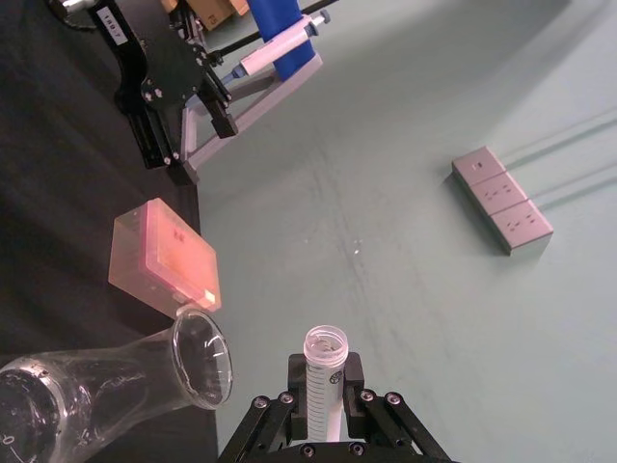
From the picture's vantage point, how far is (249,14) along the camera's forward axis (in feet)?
5.207

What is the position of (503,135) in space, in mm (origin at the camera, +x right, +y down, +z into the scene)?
(480, -237, 922)

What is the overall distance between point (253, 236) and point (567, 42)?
3.229ft

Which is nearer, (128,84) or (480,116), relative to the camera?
(128,84)

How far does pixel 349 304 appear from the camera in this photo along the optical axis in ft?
2.730

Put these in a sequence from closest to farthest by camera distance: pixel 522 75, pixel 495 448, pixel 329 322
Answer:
1. pixel 495 448
2. pixel 329 322
3. pixel 522 75

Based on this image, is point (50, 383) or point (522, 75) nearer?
point (50, 383)

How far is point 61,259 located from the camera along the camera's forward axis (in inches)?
12.15

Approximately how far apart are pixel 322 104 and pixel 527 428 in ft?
3.206

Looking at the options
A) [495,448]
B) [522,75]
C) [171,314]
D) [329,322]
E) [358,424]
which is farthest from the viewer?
[522,75]

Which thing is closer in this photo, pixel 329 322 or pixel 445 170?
pixel 329 322

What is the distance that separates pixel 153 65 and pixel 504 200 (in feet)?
2.482

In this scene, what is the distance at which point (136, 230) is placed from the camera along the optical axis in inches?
14.71

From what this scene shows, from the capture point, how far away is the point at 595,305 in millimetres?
676

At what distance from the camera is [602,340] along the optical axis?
2.115ft

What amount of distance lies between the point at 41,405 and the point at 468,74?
3.871 feet

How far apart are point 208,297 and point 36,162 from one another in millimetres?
203

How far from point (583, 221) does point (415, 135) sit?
1.436 feet

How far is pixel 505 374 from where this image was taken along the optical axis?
664 mm

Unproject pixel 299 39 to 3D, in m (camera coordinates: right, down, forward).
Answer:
(-0.011, -0.276, 0.539)

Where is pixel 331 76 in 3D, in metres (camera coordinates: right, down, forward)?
(0.079, -0.513, 1.248)

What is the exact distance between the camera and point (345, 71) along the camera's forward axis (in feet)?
4.061

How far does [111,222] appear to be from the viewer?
38.9cm
